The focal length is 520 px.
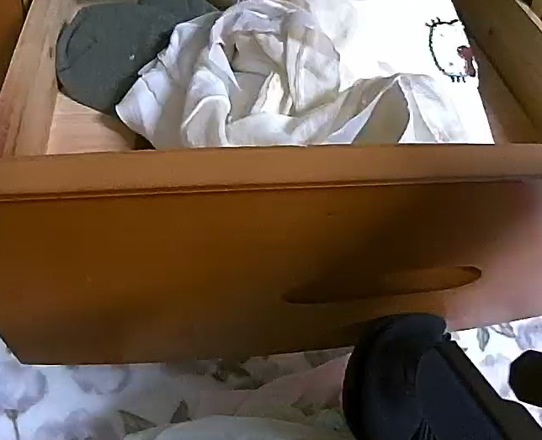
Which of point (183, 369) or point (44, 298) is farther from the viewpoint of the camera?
point (183, 369)

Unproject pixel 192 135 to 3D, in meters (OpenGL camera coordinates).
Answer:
(-0.037, 0.040, -0.241)

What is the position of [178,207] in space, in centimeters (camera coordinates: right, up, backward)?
(-3.0, 0.4, -16.4)

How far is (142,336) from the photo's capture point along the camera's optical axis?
0.24 m

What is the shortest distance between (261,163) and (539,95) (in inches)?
11.46

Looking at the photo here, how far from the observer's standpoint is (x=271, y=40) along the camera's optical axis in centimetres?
25.6

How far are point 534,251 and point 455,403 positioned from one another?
0.17 m

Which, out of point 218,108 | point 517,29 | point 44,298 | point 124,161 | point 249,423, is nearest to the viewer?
point 124,161

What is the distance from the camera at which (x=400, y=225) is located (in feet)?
0.64

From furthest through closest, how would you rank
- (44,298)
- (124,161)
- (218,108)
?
(218,108), (44,298), (124,161)

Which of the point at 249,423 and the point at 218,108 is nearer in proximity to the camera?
the point at 218,108

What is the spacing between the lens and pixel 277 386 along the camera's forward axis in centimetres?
36.1

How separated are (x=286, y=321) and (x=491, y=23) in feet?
1.05

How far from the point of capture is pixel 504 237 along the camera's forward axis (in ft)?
0.72

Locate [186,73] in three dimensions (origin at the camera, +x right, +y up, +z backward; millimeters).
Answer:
(-47, 83, -281)

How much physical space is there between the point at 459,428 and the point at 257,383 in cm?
31.5

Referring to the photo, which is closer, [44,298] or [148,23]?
[44,298]

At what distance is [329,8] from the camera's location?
265mm

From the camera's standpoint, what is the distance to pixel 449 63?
1.029ft

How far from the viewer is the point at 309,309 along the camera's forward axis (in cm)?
24.0

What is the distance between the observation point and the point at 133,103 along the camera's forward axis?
281 millimetres

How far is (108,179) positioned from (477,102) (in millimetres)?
264

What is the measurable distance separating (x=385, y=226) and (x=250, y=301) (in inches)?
2.73
